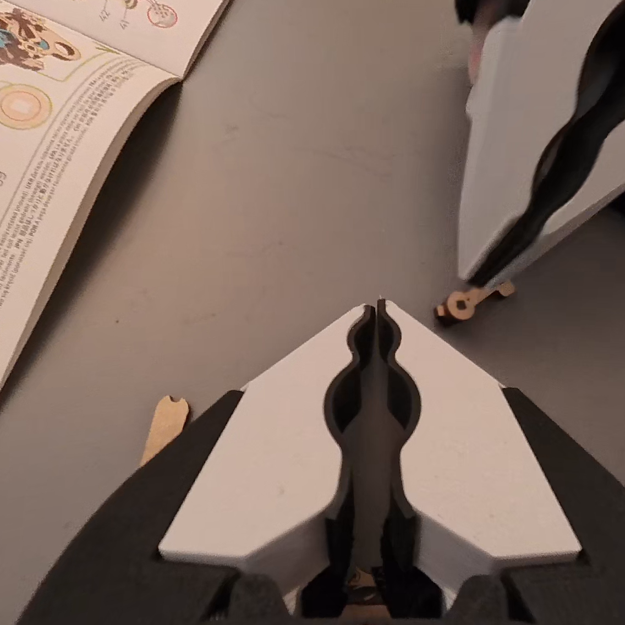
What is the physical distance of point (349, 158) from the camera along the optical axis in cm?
17.5

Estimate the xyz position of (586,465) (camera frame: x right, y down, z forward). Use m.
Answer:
(0.048, 0.027, 0.069)

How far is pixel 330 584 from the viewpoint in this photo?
0.126 meters

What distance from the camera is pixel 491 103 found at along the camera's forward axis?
0.108 meters

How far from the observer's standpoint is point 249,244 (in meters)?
0.160

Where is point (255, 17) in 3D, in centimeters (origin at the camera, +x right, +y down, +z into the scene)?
(-1.9, -11.5, 19.1)

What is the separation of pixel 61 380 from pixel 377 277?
0.103 m

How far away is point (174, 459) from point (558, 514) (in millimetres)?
66

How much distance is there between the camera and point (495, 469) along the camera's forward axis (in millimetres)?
71

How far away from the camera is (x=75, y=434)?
0.135m

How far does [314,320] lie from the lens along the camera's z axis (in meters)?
0.153

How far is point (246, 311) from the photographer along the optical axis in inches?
5.98

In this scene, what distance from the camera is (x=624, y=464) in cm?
14.6

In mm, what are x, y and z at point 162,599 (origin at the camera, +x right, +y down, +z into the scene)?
(-19, 39, 60)
